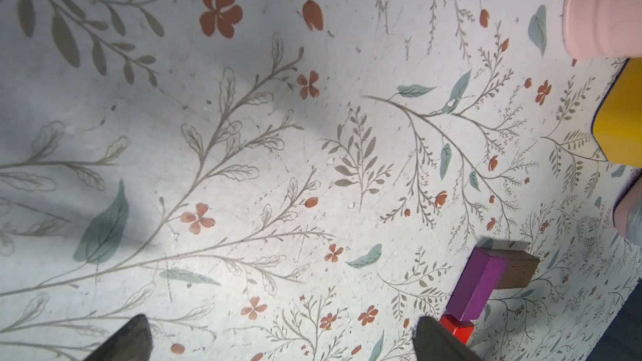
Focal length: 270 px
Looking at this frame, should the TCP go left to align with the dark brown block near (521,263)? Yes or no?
No.
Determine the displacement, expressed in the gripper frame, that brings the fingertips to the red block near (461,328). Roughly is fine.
150 millimeters to the right, 121 millimeters down and 87 millimeters forward.
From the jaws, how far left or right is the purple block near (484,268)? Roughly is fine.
161 millimeters to the right.
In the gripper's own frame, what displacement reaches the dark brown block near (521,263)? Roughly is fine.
210 millimeters to the right, 81 millimeters down and 116 millimeters forward.
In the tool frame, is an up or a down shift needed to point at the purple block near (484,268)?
Down.
